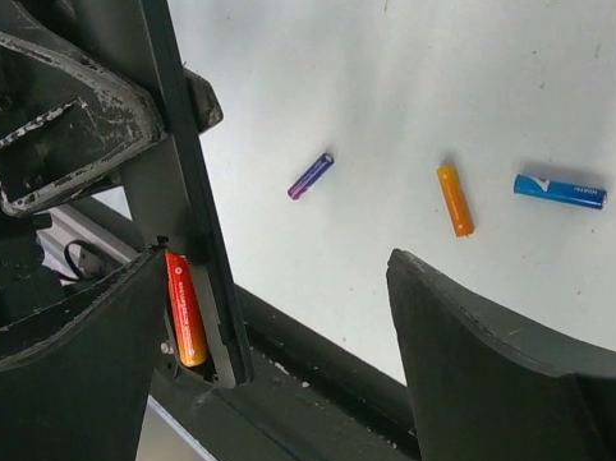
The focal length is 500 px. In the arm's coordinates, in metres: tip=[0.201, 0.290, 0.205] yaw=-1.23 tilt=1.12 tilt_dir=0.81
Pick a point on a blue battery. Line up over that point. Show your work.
Blue battery: pixel (532, 187)
Spot straight below the gripper: (499, 244)
Gap right in the picture ≈ 0.022 m
Gap up in the picture ≈ 0.032 m
Picture right, in the arm's axes = (cos(yaw), sin(yaw)) = (cos(-1.23), sin(-1.23)) = (0.334, -0.942)
Picture up, in the arm's axes = (-sin(yaw), cos(yaw)) = (0.942, 0.334)
Move = gap right × picture right + gap up × picture up = 0.022 × (0.334, -0.942) + 0.032 × (0.942, 0.334) = (0.037, -0.010) m
Target = tip + move = (0.201, 0.290) + (0.037, -0.010) = (0.238, 0.280) m
Length of the move = √(0.037² + (-0.010)²) = 0.038 m
Already lined up (within 0.02 m)? 0.038 ≥ 0.02, so no
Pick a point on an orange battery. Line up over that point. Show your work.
Orange battery: pixel (449, 178)
Spot straight below the gripper: (499, 244)
Gap right in the picture ≈ -0.024 m
Gap up in the picture ≈ 0.039 m
Picture right, in the arm's axes = (cos(yaw), sin(yaw)) = (cos(-1.23), sin(-1.23)) = (0.334, -0.942)
Picture up, in the arm's axes = (-sin(yaw), cos(yaw)) = (0.942, 0.334)
Move = gap right × picture right + gap up × picture up = -0.024 × (0.334, -0.942) + 0.039 × (0.942, 0.334) = (0.029, 0.036) m
Target = tip + move = (0.201, 0.290) + (0.029, 0.036) = (0.230, 0.326) m
Length of the move = √(0.029² + 0.036²) = 0.046 m
Already lined up (within 0.02 m)? 0.046 ≥ 0.02, so no
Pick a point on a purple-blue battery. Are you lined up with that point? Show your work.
Purple-blue battery: pixel (321, 165)
Spot straight below the gripper: (499, 244)
Gap right in the picture ≈ -0.117 m
Gap up in the picture ≈ 0.055 m
Picture right, in the arm's axes = (cos(yaw), sin(yaw)) = (cos(-1.23), sin(-1.23)) = (0.334, -0.942)
Picture up, in the arm's axes = (-sin(yaw), cos(yaw)) = (0.942, 0.334)
Move = gap right × picture right + gap up × picture up = -0.117 × (0.334, -0.942) + 0.055 × (0.942, 0.334) = (0.013, 0.129) m
Target = tip + move = (0.201, 0.290) + (0.013, 0.129) = (0.214, 0.419) m
Length of the move = √(0.013² + 0.129²) = 0.130 m
Lined up (within 0.02 m)? 0.130 ≥ 0.02, so no
